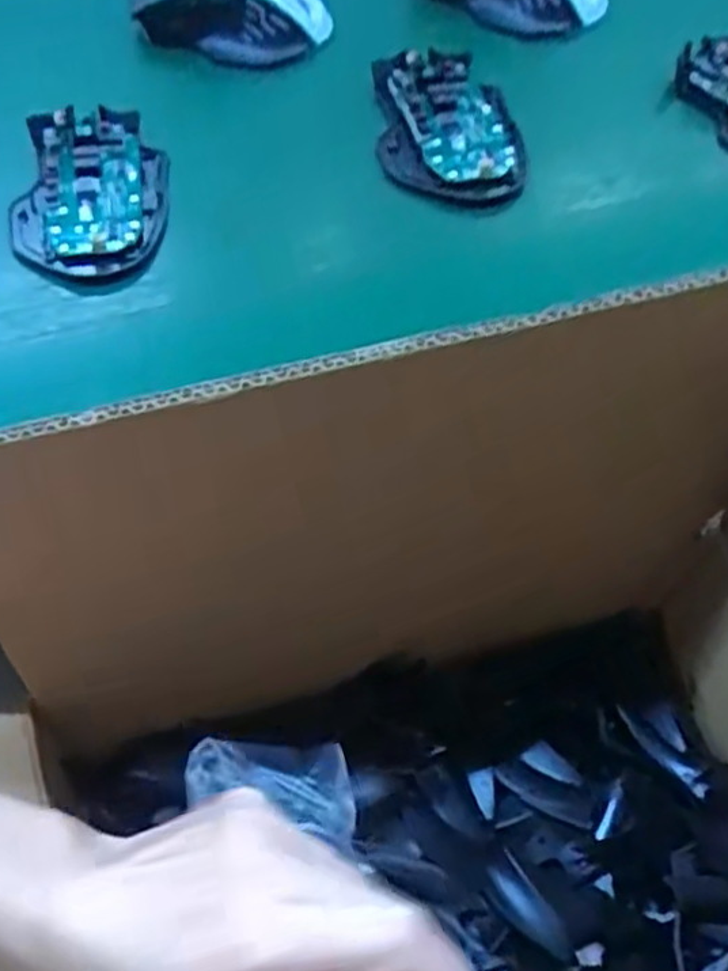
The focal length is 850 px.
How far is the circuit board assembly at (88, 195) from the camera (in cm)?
41.3
